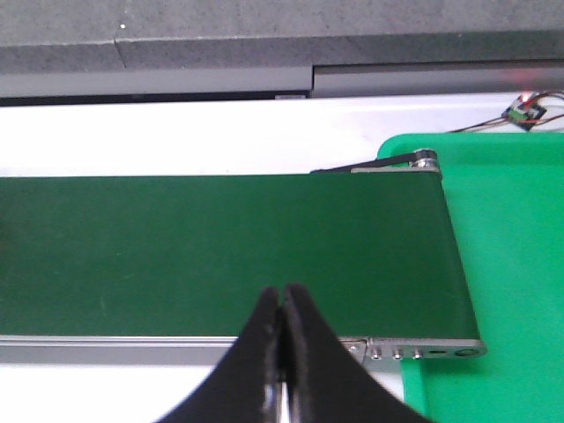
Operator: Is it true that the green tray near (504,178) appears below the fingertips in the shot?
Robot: no
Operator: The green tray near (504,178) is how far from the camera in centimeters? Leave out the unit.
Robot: 45.4
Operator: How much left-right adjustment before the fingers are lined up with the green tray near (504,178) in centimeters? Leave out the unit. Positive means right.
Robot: +22.9
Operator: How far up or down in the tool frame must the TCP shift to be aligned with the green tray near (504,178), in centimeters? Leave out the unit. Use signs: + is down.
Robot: +6.6
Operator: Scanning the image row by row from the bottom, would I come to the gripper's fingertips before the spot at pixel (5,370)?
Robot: no
